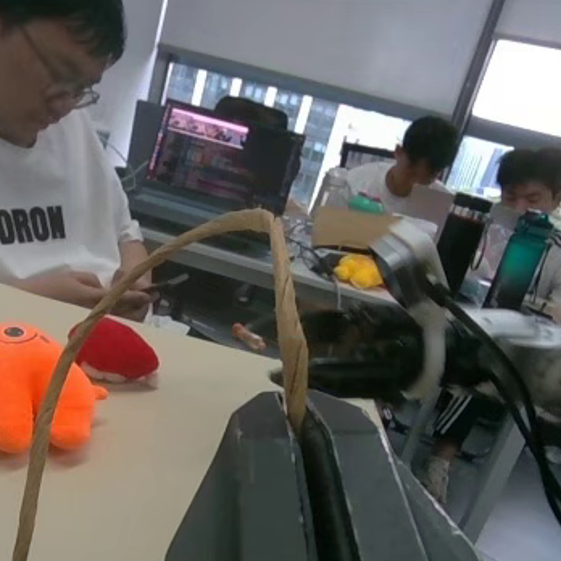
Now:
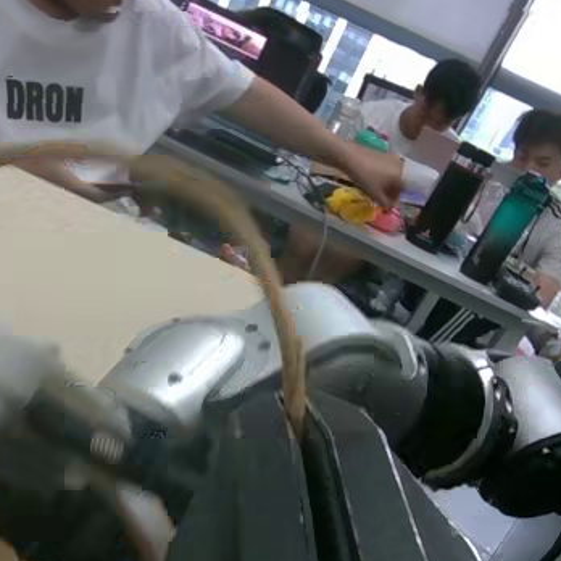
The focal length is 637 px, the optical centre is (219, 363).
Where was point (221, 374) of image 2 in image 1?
hidden
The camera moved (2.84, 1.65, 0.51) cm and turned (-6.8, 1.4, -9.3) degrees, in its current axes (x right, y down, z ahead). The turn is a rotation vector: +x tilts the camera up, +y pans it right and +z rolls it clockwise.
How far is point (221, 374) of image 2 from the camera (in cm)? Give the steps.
Match in image 1: hidden, so can't triangulate
Estimated depth ≈ 20.7 cm
